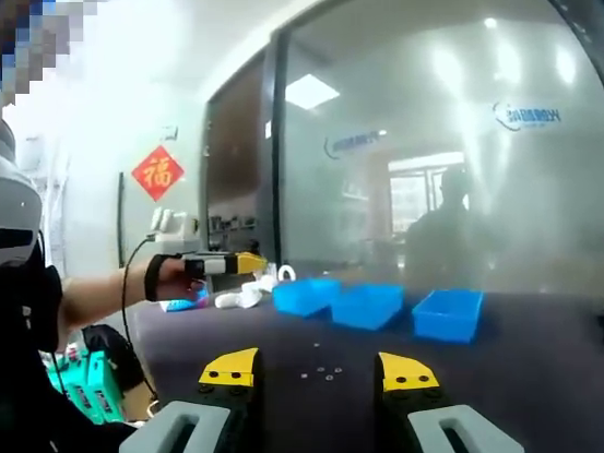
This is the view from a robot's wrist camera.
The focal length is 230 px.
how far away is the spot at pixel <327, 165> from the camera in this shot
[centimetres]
Its depth is about 89.6 centimetres.
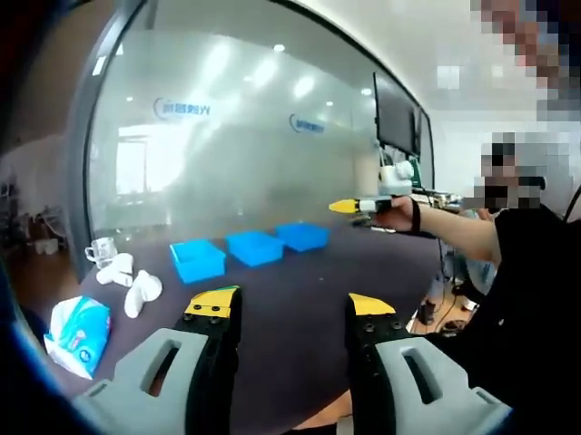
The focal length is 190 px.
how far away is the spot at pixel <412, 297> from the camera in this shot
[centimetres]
Its depth is about 29.9 centimetres.
